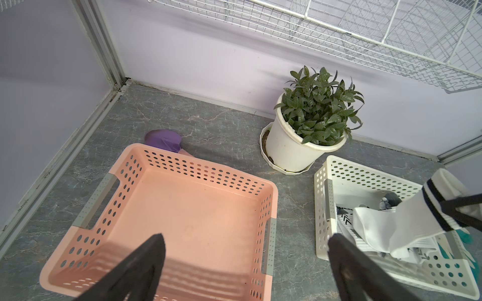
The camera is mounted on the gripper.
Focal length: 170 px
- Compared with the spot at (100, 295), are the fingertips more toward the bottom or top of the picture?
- The fingertips are nearer the top of the picture than the spot at (100, 295).
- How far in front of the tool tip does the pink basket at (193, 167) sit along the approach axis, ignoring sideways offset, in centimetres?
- About 23.3 centimetres along the axis.
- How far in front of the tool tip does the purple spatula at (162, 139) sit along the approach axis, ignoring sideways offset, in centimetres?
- About 31.4 centimetres along the axis.
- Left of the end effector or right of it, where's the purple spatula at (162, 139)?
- Left, no doubt.
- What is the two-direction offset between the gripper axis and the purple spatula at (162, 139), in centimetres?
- You'd move 19.5 centimetres left and 8.0 centimetres down.
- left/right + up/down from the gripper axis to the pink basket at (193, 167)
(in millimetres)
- You'd move 102 millimetres left and 102 millimetres down.
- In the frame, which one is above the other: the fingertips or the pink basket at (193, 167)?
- In the frame, the pink basket at (193, 167) is above the fingertips.
